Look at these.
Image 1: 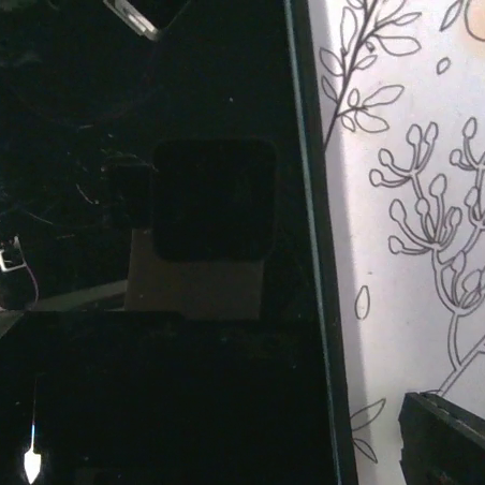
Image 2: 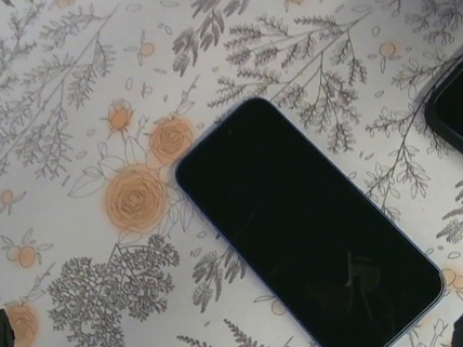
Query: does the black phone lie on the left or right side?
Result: right
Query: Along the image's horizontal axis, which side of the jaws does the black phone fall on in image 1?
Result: left
